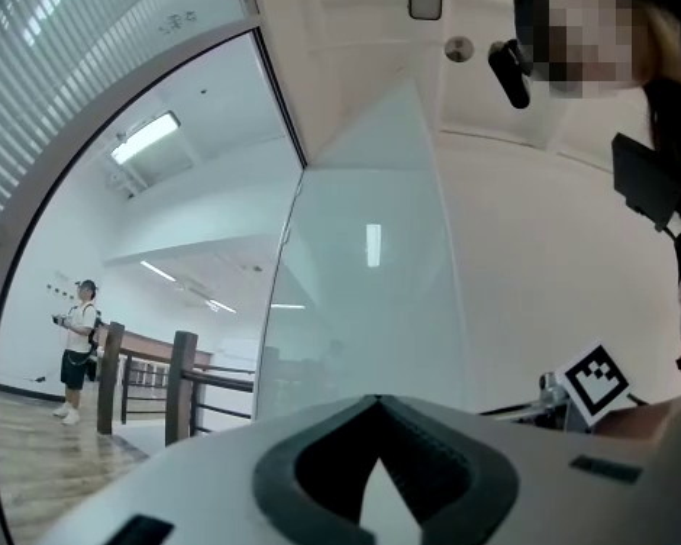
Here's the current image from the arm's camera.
Where along the depth axis is the spot at pixel <307, 252>, counting from the camera in metres?
Roughly 1.13 metres.

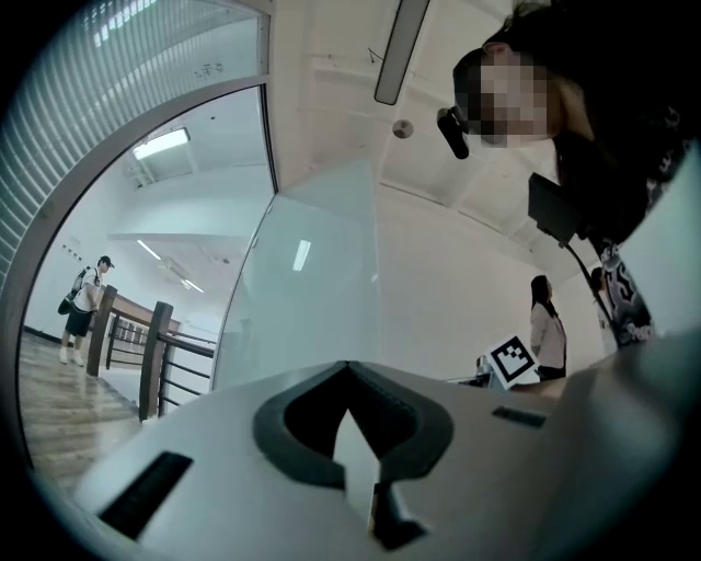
Where along the depth axis is the spot at pixel <343, 127>, counting from the camera in metres?
Roughly 1.73 metres.

